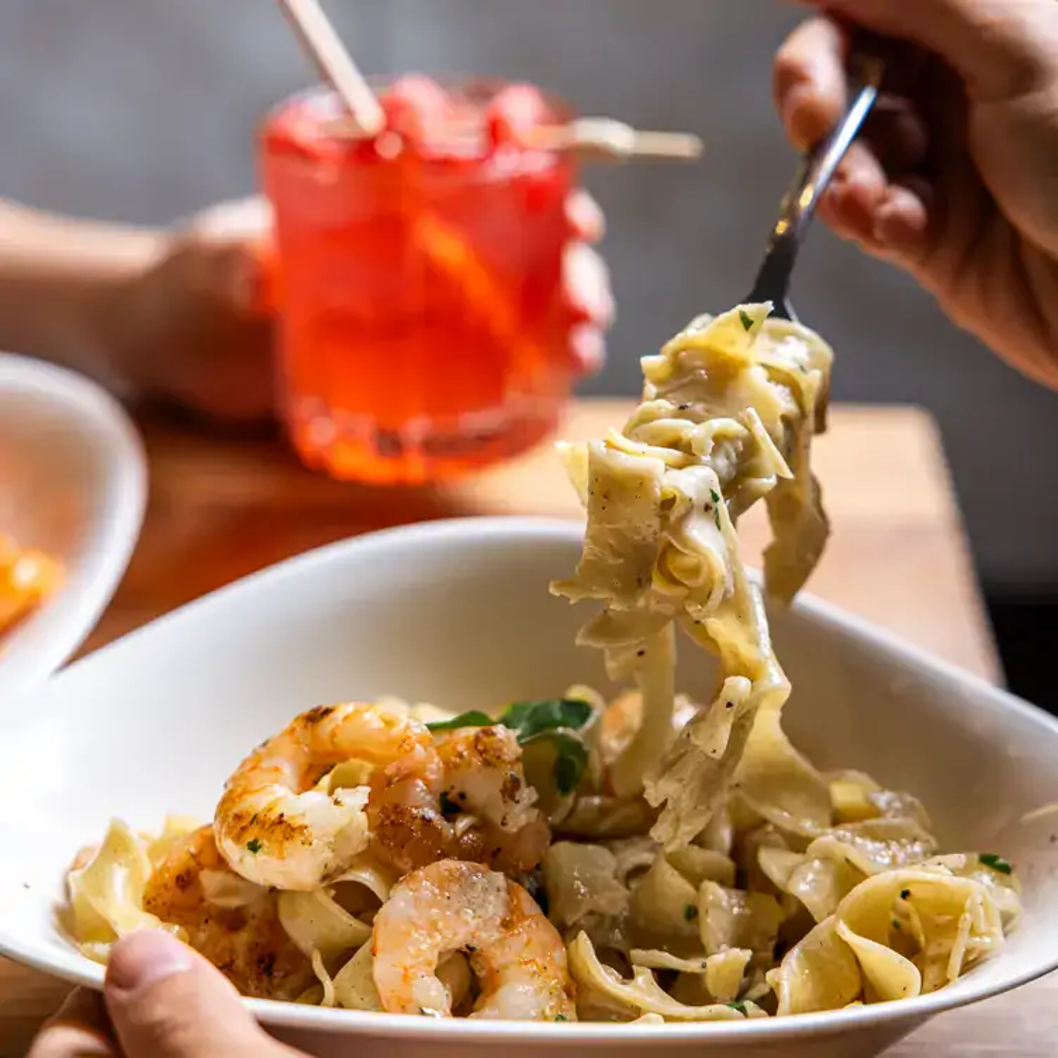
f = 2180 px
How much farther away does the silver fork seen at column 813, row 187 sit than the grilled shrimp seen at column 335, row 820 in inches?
Roughly 2.6 in
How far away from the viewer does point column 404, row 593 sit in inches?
Roughly 18.4 in
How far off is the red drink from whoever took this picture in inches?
Roughly 22.6 in
